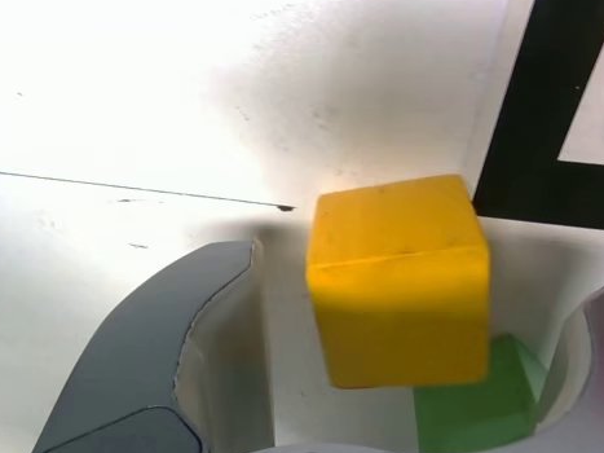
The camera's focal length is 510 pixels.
viewer distance to the yellow cube - 4in
